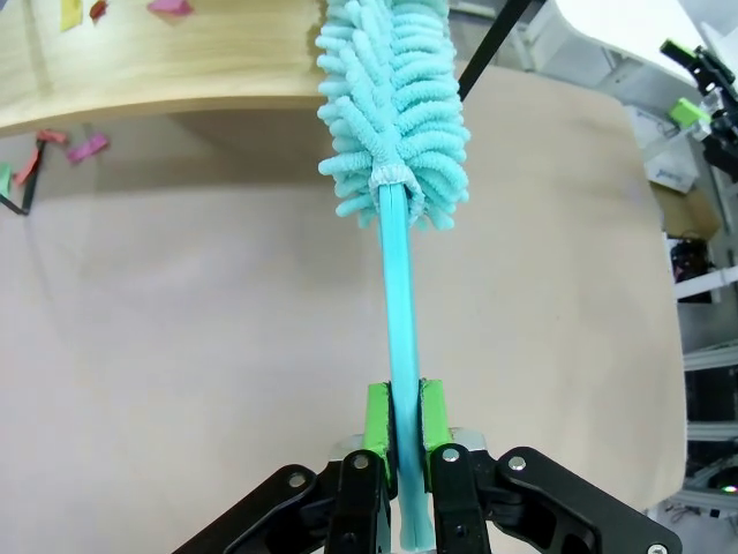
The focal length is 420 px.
Which of these is closer to the viewer: the shelf at pixel <150, 64> or the teal fluffy duster at pixel <399, 105>? Tell me briefly.
Answer:
Going with the teal fluffy duster.
How far is the spot at <549, 344> from where the picture was taken? Answer in a sentence.
Answer:
I'd say 426 millimeters.
Could you work out the distance between the teal fluffy duster at pixel <399, 105> and the spot at <346, 503>? Answer in a sentence.
Answer:
I'd say 133 millimeters.
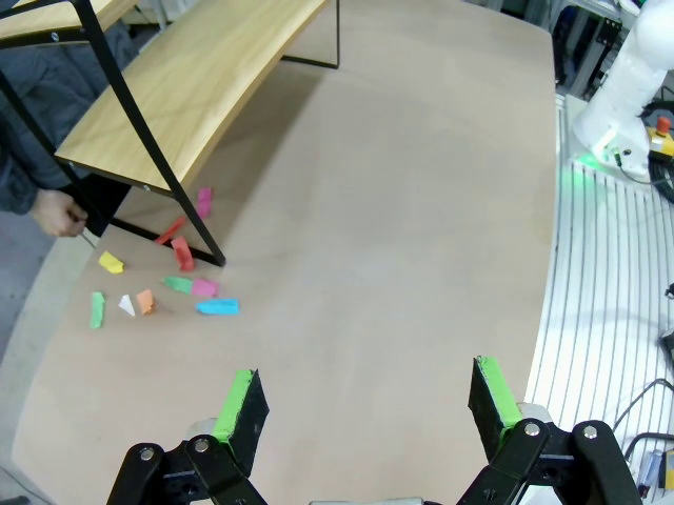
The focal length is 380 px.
Which of these is closer to the viewer: the counter at pixel <401, 211> or the spot at <350, 60>? Tell me briefly.
Answer:
Going with the counter at pixel <401, 211>.
How far is the spot at <399, 276> from where the picture was taken? Answer in a sentence.
Answer:
I'd say 455 millimeters.
Could you work out the distance between the spot at <500, 15> and the counter at pixel <401, 211>? Answer in a sentence.
Answer:
I'd say 652 millimeters.
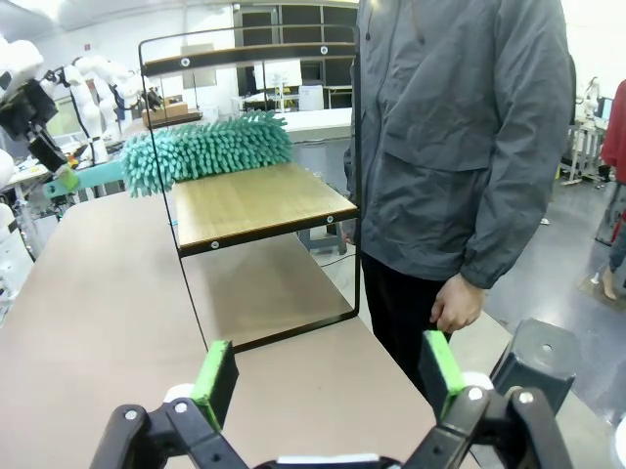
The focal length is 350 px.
Which of these is closer to the viewer: the person at pixel <460, 147> or the spot at <607, 277>? Tell me briefly.
Answer:
Going with the person at pixel <460, 147>.
How far is the spot at <223, 224> from where the picture was taken? Answer in a sentence.
Answer:
I'd say 377 millimeters.
Could you work out the distance between the person at pixel <460, 147> and the spot at <456, 161>? Answer in a sentence.
Answer:
I'd say 24 millimeters.
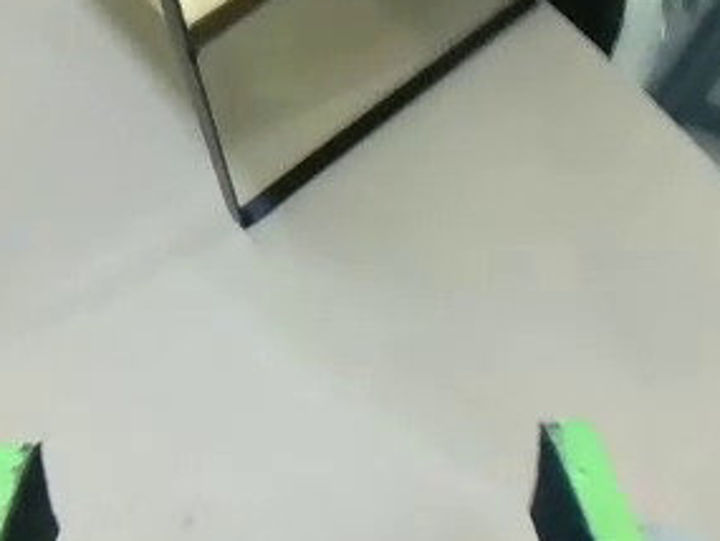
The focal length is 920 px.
Which of these is closer to the viewer: the spot at <650, 11> or the spot at <612, 332>? Tell me briefly.
Answer:
Going with the spot at <612, 332>.
How far is the spot at <114, 59> from where the picture was taken? Answer in a sentence.
Answer:
I'd say 461 millimeters.
Could you work out the distance between the spot at <650, 11> and the spot at <269, 403>? Answer in a sentence.
Answer:
I'd say 1269 millimeters.
